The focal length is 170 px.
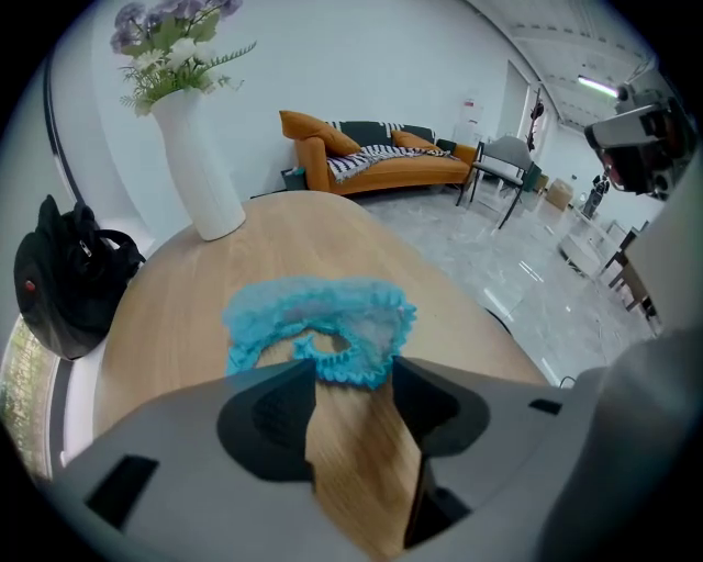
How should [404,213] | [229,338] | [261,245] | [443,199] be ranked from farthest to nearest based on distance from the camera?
[443,199]
[404,213]
[261,245]
[229,338]

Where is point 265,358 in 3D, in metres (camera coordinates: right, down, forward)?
(-0.073, 0.066, 0.125)

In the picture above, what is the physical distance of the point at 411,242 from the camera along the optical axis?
3.137 ft

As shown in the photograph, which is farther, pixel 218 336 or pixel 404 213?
pixel 404 213

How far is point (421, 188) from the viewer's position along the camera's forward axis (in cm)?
161.1

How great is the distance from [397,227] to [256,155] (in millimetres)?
1330

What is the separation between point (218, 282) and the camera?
171 millimetres

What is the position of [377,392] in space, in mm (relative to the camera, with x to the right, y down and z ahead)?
(18, 78, 102)

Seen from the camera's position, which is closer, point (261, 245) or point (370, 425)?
point (370, 425)

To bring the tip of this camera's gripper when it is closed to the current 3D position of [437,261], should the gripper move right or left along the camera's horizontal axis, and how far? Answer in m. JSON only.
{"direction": "right", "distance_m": 0.464}

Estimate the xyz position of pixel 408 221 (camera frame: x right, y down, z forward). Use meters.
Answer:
(0.410, -0.431, 1.119)

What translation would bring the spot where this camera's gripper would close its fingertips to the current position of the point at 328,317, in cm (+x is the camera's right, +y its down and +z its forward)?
(-2.6, -2.3, 2.4)

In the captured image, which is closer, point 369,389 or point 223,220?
point 369,389

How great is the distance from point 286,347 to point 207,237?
0.254m

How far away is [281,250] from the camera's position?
0.669 ft

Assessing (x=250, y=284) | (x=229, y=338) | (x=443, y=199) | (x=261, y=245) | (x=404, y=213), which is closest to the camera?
(x=229, y=338)

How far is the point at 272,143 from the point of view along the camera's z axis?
109.7cm

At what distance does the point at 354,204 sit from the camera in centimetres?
28.7

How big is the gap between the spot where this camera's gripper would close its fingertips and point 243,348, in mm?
104

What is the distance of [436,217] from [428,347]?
4.353 feet

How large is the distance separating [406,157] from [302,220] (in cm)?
135.9

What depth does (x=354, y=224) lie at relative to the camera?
0.785 ft

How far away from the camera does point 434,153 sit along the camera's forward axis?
1265 millimetres

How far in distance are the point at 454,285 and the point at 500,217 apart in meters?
1.882

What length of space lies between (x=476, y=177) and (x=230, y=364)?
2.061 m

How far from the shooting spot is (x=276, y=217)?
265mm

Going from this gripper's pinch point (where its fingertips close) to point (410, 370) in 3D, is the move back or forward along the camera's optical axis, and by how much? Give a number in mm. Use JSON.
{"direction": "back", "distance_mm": 38}
